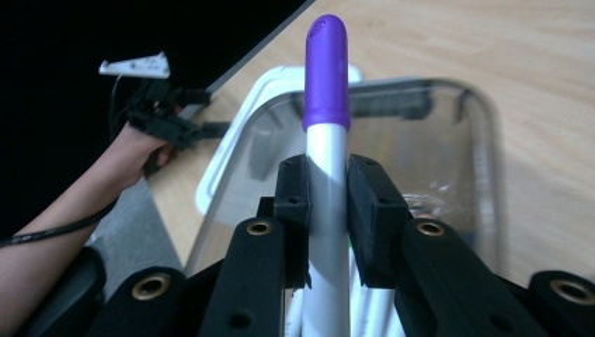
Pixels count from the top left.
Determine the distance from the box located at (484, 183) to the surface at (378, 239). No need to be exact. 10 cm
Which has the larger distance to the camera, the box located at (484, 183) or the surface at (263, 219)? the box located at (484, 183)
Nearer to camera: the surface at (141, 221), or the surface at (243, 117)? the surface at (243, 117)
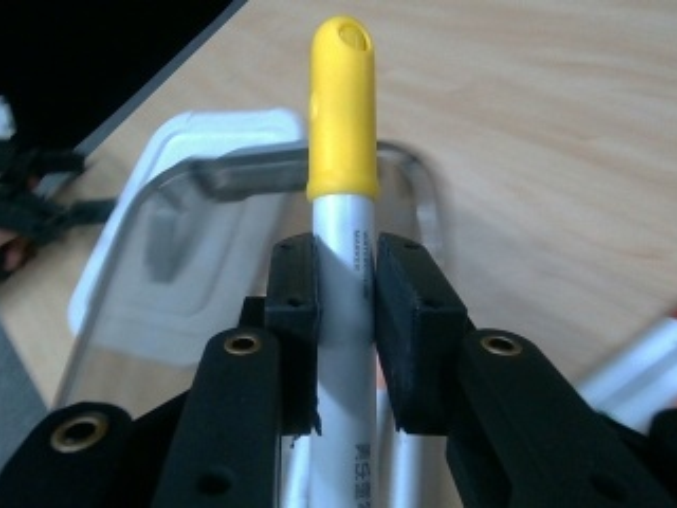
Determine the distance from the surface at (193, 479) to the yellow cap located at (343, 109). No need to be exact. 9 cm
Which has the larger distance to the camera, the surface at (193, 479) or the yellow cap located at (343, 109)? the yellow cap located at (343, 109)
Nearer to camera: the surface at (130, 166), or the surface at (650, 28)? the surface at (650, 28)
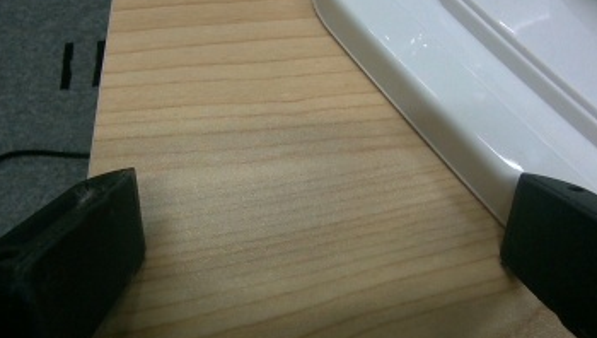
Determine the distance from the white lid located at (457, 79) to the bench located at (253, 198). No need to be exact. 7 cm
Which has the larger distance to the camera, the white lid located at (457, 79) or the surface at (89, 113)? the surface at (89, 113)
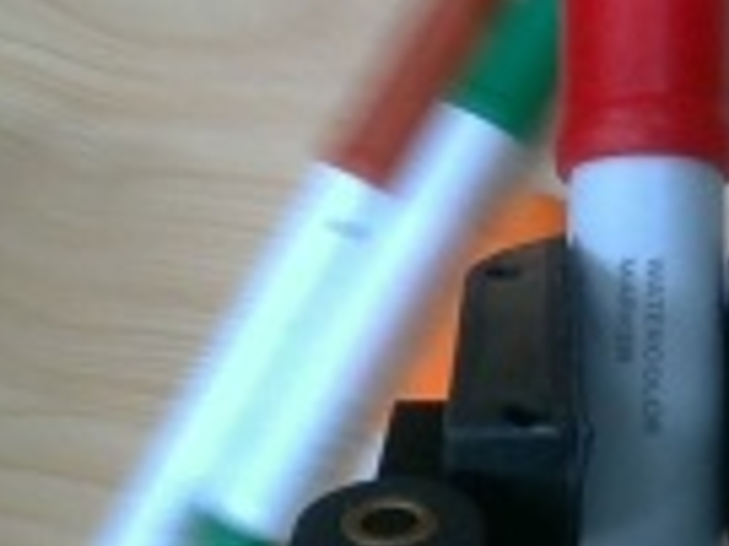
Determine the distance from the red-capped white marker located at (645, 186) to the surface at (207, 327). No need to be exact. 15 cm
Which has the larger distance to the camera, the red-capped white marker located at (645, 186) or the surface at (407, 116)? the surface at (407, 116)
